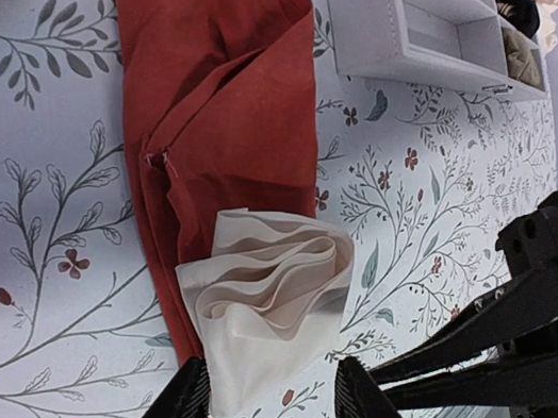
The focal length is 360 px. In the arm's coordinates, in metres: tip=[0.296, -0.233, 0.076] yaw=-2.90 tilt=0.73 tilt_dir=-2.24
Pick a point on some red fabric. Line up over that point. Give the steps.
Red fabric: pixel (216, 32)
Going straight down, the gripper lands at: (213, 329)
Error right in the image ≈ 0.014 m
Error up in the image ≈ 0.121 m
Image right, in the arm's axes = (cos(yaw), sin(yaw)) = (cos(-2.90), sin(-2.90)) = (-0.971, -0.239)
Image up, in the arm's axes = (-sin(yaw), cos(yaw)) = (0.239, -0.971)
Move = error right × image right + error up × image up = 0.014 × (-0.971, -0.239) + 0.121 × (0.239, -0.971) = (0.015, -0.121) m
Goal = tip + move = (0.296, -0.233) + (0.015, -0.121) = (0.311, -0.354) m
Length of the move = √(0.015² + (-0.121)²) = 0.122 m
Lined up to begin with (within 0.02 m)? 0.122 ≥ 0.02, so no
